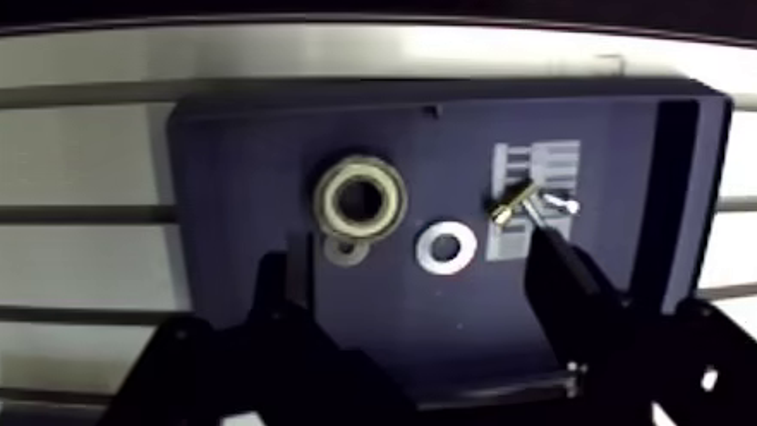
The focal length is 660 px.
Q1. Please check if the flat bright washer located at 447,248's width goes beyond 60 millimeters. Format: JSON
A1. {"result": false}

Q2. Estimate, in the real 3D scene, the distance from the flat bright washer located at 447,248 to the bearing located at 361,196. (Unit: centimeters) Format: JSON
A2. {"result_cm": 4.3}

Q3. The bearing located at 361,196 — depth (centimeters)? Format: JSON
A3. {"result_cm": 24.6}

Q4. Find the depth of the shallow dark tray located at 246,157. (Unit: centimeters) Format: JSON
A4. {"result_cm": 24.2}

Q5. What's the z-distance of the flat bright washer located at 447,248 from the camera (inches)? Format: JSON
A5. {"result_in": 10.1}

